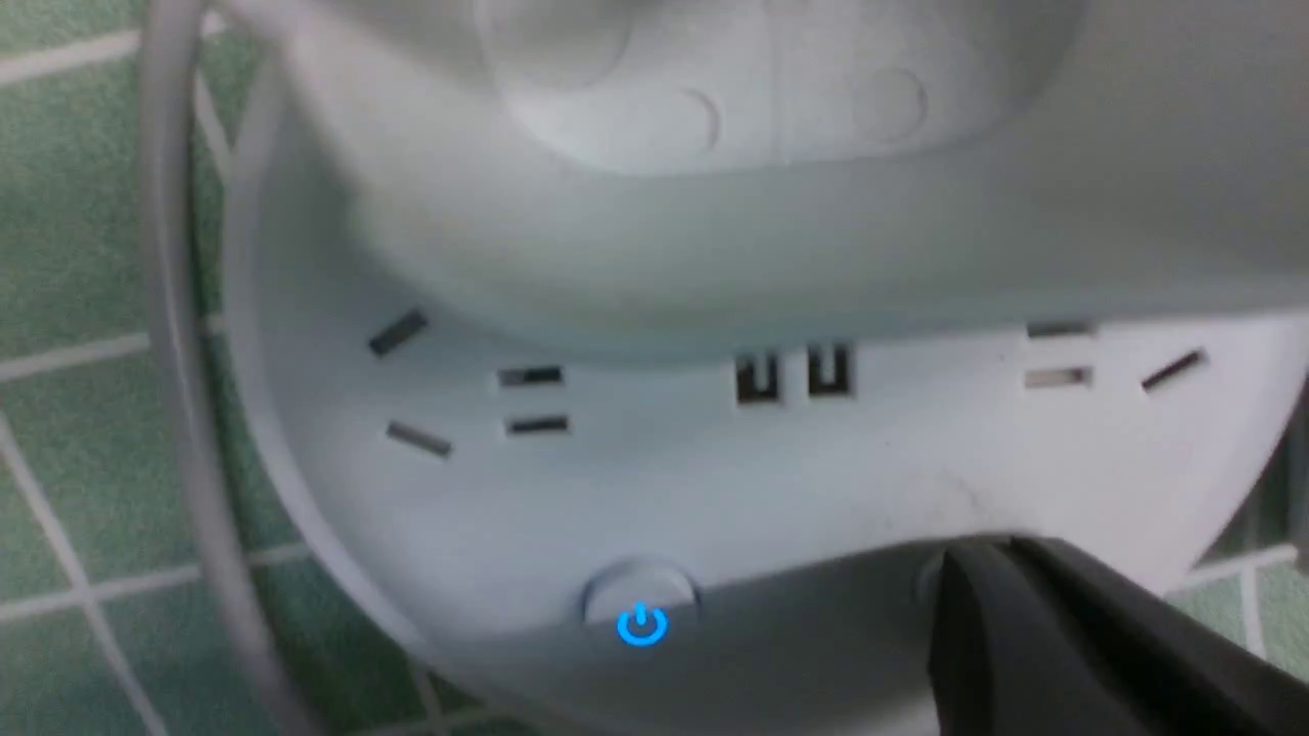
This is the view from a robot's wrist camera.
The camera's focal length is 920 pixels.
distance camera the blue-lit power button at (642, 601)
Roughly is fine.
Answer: Roughly 12 centimetres from the viewpoint.
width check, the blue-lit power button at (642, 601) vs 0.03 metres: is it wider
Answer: No
